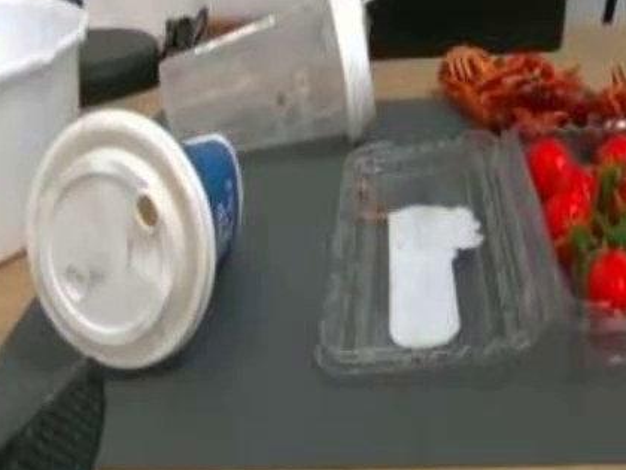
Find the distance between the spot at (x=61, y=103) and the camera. 45.9 centimeters
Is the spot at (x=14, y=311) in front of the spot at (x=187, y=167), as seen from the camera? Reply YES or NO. NO
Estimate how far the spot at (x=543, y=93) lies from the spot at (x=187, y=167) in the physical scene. 32.9 centimeters
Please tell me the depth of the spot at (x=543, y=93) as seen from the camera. 55.5 centimeters
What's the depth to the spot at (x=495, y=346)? 32.0 centimeters
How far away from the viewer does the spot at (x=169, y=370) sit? 34.7 centimeters
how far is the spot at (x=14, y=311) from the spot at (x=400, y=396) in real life 22.2 centimeters
